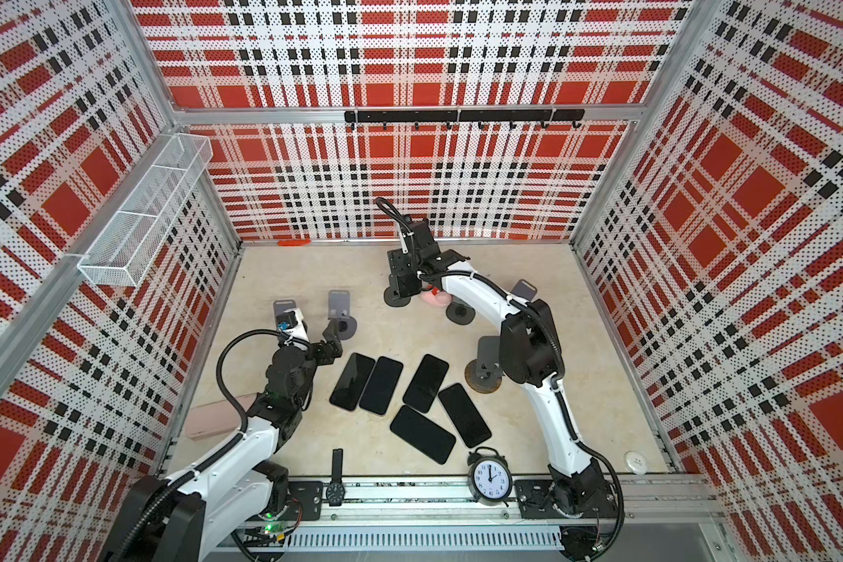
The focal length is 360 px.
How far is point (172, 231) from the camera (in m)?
0.94
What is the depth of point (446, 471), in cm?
78.9
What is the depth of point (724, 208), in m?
0.72
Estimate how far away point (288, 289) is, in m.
1.11
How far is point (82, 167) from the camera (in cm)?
66.1
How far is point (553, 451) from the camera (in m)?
0.66
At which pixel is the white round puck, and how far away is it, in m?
(633, 460), 0.793 m
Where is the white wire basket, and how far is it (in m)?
(121, 253), 0.695 m
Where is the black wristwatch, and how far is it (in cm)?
(336, 490), 76.0 cm
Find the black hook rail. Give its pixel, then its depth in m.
(383, 117), 0.894 m
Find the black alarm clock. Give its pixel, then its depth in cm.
(489, 477), 75.5 cm
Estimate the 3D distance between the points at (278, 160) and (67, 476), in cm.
83.2
